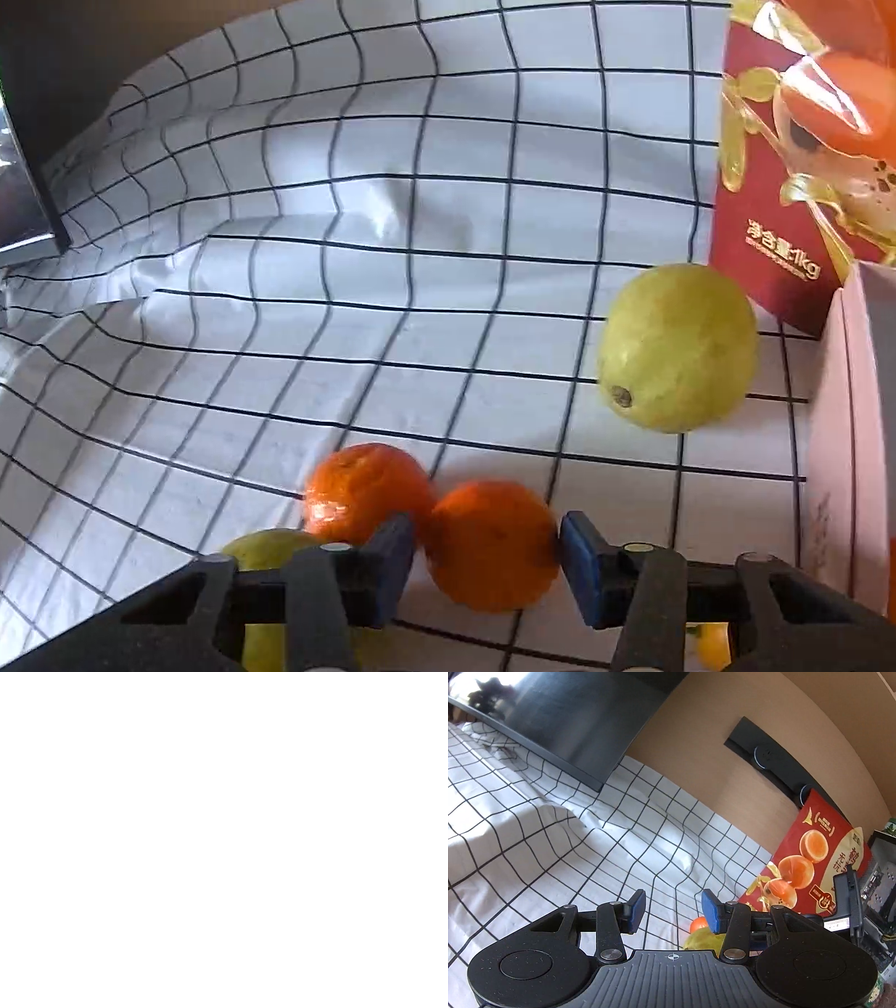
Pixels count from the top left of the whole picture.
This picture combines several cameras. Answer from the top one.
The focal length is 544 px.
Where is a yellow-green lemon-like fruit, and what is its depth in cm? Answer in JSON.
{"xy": [679, 347], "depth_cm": 17.1}
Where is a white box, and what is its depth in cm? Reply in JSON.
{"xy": [848, 428], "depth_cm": 13.7}
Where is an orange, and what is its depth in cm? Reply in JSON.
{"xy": [491, 545], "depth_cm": 14.2}
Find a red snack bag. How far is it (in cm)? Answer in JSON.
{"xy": [885, 88], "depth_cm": 12.6}
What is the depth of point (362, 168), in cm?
25.9
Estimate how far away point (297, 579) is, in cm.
8.3
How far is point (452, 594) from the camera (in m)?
0.157
